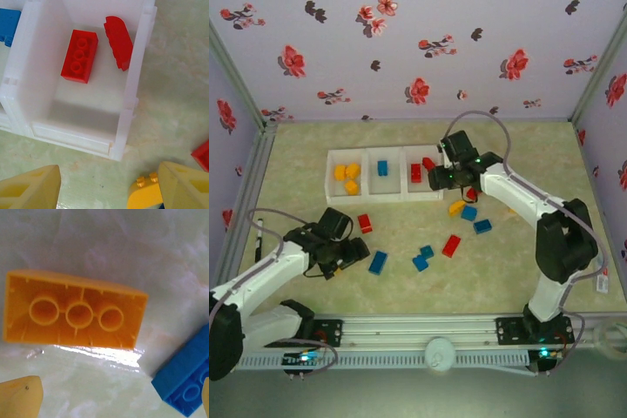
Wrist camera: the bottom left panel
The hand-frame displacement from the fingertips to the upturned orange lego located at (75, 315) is 2.3 cm left, 2.4 cm up and 1.5 cm forward.
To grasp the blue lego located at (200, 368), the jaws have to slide right.
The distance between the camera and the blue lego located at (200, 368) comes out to 13.2 cm.
